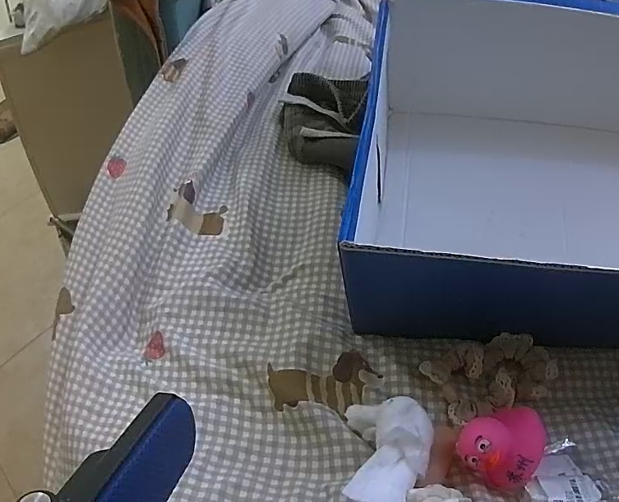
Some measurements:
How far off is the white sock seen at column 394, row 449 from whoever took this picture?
233 mm
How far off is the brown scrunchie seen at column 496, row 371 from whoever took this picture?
289 mm
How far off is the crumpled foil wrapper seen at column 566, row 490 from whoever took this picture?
208 mm
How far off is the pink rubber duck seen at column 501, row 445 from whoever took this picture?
224 mm
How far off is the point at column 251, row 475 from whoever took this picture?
259 mm
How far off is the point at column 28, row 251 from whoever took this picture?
1280 mm
